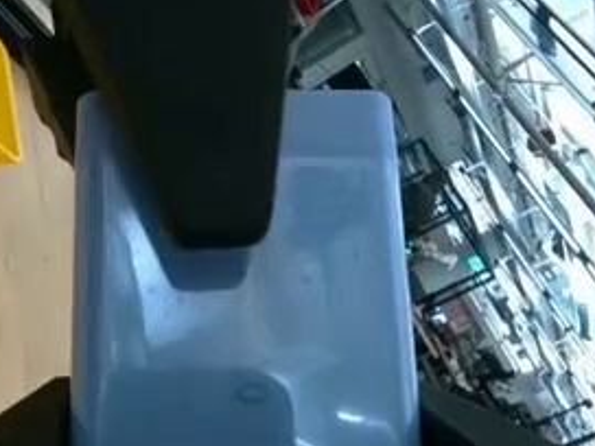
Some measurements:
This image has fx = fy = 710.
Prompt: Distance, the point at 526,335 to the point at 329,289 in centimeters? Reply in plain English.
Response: The actual distance between the point at 526,335 and the point at 329,289 is close to 494.4 centimeters.

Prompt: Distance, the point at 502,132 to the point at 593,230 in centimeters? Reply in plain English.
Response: The actual distance between the point at 502,132 and the point at 593,230 is close to 84.3 centimeters.

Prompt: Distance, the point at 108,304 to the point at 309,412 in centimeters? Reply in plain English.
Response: The actual distance between the point at 108,304 and the point at 309,412 is close to 2.9 centimeters.

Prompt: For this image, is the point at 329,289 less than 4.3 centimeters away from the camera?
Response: No.

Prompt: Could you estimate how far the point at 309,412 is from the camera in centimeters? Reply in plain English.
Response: From where the picture was taken, the point at 309,412 is about 8.8 centimeters away.

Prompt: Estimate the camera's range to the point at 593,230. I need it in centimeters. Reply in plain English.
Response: The image puts the point at 593,230 at a depth of 462.7 centimeters.

